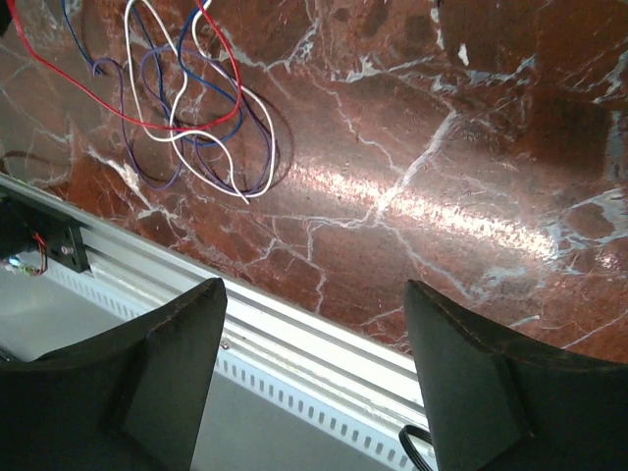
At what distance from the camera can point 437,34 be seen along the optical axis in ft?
0.589

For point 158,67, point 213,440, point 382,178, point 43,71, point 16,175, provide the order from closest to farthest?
1. point 382,178
2. point 158,67
3. point 43,71
4. point 16,175
5. point 213,440

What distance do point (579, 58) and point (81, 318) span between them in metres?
0.581

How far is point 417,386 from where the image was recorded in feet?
0.913

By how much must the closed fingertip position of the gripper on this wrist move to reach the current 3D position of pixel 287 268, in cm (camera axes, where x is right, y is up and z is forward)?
(-1.6, -0.5, 14.1)

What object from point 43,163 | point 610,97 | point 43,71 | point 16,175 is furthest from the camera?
point 16,175

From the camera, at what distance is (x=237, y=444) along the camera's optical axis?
1.498 ft

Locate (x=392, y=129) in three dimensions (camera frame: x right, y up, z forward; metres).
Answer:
(0.041, 0.059, 0.209)

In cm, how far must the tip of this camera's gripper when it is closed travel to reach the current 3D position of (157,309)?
5.7

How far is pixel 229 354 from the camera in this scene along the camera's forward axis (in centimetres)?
37.4

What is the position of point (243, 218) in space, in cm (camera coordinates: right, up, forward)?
(-5.5, 1.5, 29.0)

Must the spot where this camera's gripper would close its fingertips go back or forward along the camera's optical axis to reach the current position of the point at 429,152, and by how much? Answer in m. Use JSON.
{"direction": "forward", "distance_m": 0.056}

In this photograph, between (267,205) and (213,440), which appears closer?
(267,205)

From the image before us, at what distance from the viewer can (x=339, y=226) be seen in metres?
0.252

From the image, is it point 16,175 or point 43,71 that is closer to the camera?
point 43,71

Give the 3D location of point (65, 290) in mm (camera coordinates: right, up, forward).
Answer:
(-330, -69, 501)

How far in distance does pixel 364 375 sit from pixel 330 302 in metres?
0.067

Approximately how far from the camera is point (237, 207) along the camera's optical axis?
288 millimetres

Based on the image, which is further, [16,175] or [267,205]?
[16,175]

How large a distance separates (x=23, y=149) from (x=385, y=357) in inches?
16.53

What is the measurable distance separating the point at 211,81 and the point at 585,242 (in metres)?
0.235

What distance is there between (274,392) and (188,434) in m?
0.275

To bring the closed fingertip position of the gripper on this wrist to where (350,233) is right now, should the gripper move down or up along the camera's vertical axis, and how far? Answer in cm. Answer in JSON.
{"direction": "up", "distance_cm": 2.1}

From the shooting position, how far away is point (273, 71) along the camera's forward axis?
22.7 centimetres

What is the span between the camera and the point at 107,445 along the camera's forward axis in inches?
2.69

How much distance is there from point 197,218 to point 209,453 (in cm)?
36.2

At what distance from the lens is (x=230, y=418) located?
436mm
